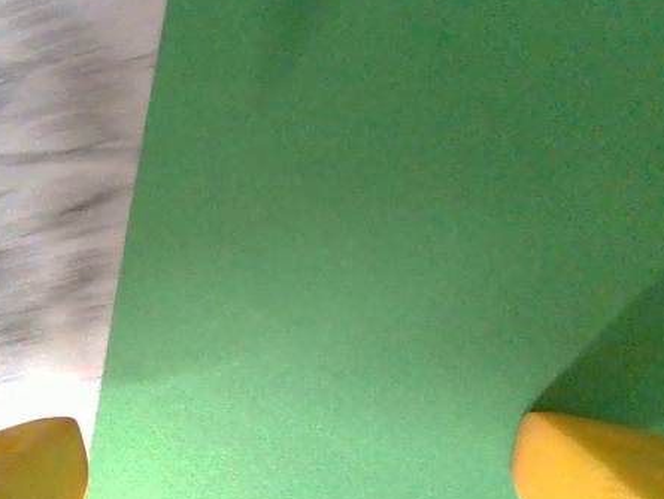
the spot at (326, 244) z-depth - 8.6 cm
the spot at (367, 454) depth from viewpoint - 10.1 cm
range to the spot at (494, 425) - 9.4 cm
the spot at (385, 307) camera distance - 8.9 cm
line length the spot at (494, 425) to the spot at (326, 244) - 4.0 cm
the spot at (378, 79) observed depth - 7.5 cm
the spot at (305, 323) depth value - 9.2 cm
